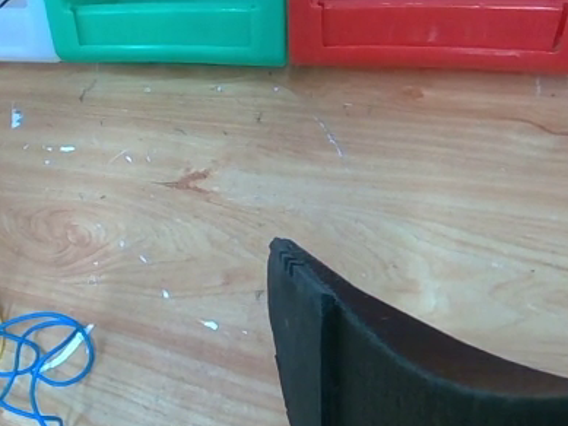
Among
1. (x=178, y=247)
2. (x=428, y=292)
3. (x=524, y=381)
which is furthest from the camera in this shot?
(x=178, y=247)

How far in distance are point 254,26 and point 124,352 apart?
160 mm

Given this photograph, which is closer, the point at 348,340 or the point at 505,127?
the point at 348,340

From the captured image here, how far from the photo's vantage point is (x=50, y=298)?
30.0 centimetres

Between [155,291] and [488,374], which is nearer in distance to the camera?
[488,374]

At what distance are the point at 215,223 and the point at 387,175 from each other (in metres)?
0.081

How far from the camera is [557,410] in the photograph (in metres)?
0.050

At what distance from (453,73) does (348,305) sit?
8.77 inches

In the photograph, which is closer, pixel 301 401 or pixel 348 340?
pixel 348 340

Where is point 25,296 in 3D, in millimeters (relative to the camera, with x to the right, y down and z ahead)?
(-130, 43, 303)

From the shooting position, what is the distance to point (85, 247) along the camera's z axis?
1.003 feet

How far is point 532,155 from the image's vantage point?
288 millimetres

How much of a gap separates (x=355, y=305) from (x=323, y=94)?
21.7cm

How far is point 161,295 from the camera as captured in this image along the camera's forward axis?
0.292m

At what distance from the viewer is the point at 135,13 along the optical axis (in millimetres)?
288

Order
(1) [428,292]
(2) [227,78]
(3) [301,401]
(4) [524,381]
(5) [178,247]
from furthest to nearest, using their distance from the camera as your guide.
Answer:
(2) [227,78], (5) [178,247], (1) [428,292], (3) [301,401], (4) [524,381]

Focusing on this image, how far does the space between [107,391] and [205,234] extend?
0.280 ft

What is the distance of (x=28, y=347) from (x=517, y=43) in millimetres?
255

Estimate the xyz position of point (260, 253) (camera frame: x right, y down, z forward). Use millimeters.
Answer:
(-12, 18, 292)

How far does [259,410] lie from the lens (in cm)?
27.1

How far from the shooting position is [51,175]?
322mm

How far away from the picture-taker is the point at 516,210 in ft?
0.925

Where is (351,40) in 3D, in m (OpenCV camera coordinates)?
(0.028, -0.074, 0.277)
